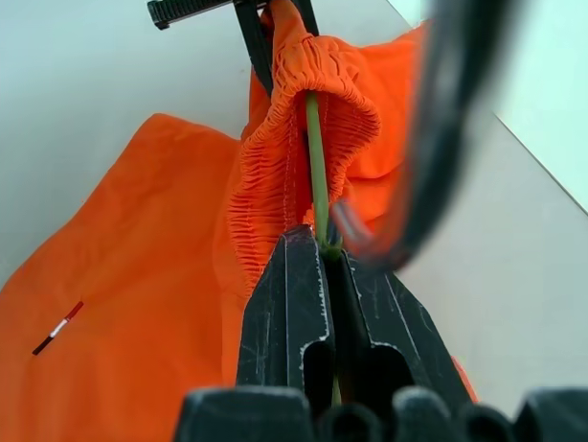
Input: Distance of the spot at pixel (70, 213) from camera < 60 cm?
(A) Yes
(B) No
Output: A
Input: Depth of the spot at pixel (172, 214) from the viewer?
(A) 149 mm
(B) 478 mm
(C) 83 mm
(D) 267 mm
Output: D
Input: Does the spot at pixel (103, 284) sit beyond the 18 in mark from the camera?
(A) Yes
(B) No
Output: B
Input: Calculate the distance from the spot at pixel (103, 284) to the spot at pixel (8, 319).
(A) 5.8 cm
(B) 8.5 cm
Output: A
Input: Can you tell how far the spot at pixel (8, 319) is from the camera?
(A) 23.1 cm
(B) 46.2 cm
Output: A
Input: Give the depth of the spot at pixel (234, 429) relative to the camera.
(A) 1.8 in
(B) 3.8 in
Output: A
